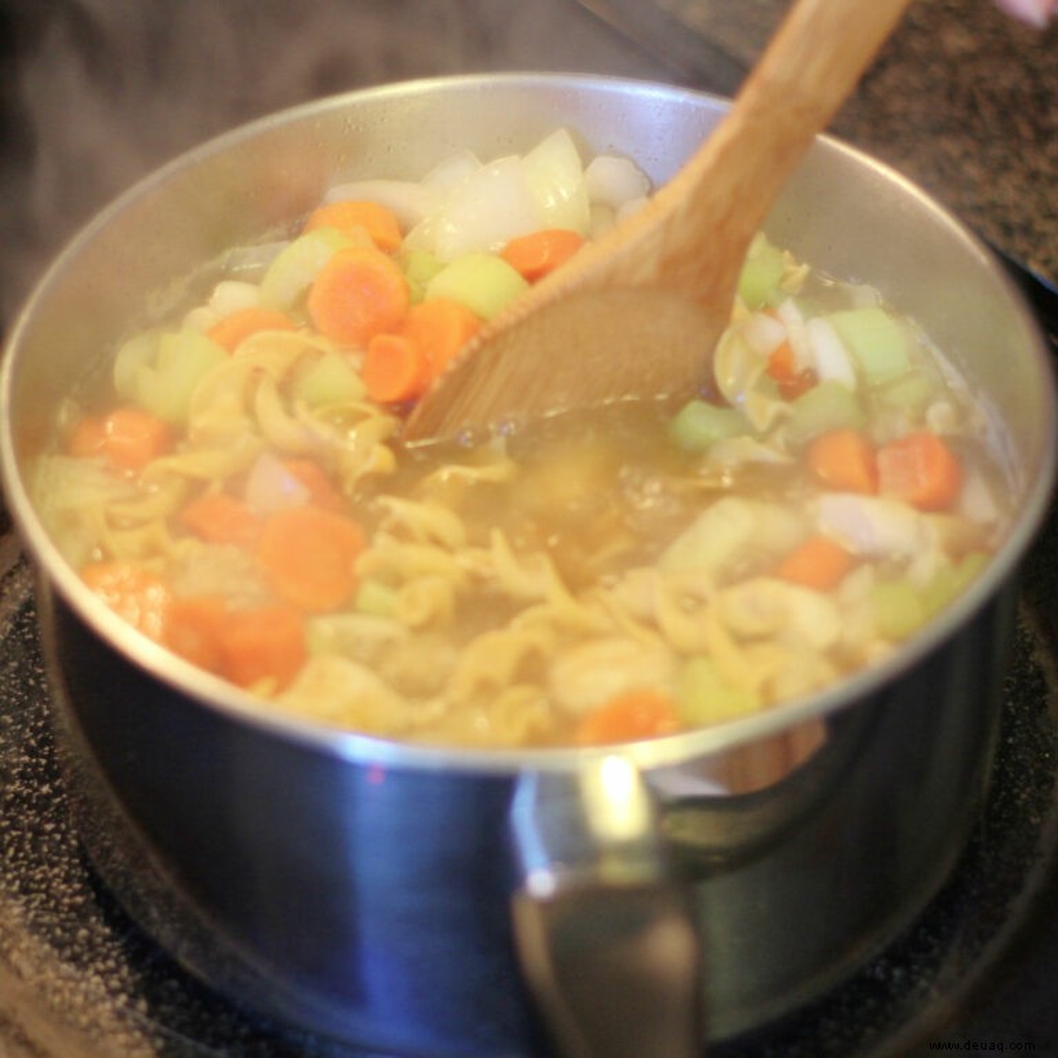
Q: Tell me how long the green celery piece at x=478, y=283 is, end to end. (in cm) Digits only.
A: 2.4
Q: Ignore everything else; how wide is the green celery piece at x=478, y=283, in cm? Digits only.
A: 1.5
Q: Test: the pot handle at x=605, y=916 width greater than 1.6 cm?
A: yep
Q: How do the white onion piece at x=558, y=183 and the pot handle at x=605, y=916 compare, which is closer to the camera?
A: pot handle
Q: What is the distance between the camera and the green celery piece at x=478, y=283, in cm? Digits only.
A: 47.9
